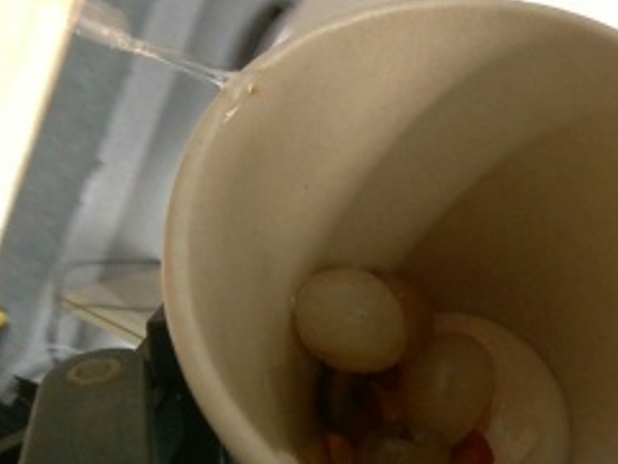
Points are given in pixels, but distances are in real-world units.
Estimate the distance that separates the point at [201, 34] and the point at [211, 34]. 0.05 m
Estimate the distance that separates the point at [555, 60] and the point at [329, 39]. 0.04 m
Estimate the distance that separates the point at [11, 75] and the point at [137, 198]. 1.42 m
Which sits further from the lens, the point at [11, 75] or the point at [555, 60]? the point at [11, 75]
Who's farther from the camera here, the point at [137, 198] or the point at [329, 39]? the point at [137, 198]
